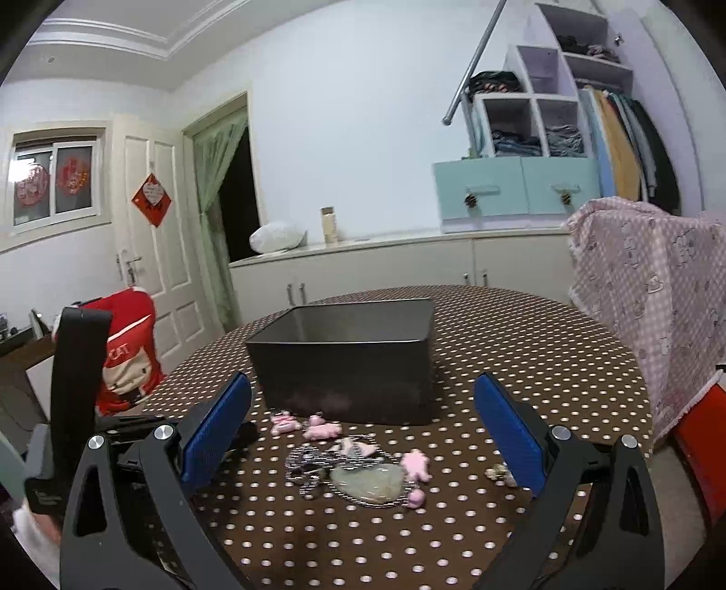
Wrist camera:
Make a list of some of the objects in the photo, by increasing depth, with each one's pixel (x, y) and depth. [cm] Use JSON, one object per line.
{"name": "small pink pig figurine", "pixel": [414, 462], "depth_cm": 14.2}
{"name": "black storage box", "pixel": [371, 362], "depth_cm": 17.6}
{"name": "small pink pig figurine", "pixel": [325, 431], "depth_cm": 18.0}
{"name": "small pink pig figurine", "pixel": [283, 422], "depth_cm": 19.2}
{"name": "white door", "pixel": [541, 266], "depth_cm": 87.5}
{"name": "beige bottle", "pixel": [328, 216], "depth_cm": 143.3}
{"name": "white plastic bag", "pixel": [272, 237], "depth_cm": 147.0}
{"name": "red diamond door decoration", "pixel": [152, 199], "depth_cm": 148.3}
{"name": "white door", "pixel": [163, 261], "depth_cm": 163.1}
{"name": "green curtain", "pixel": [215, 146], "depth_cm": 185.2}

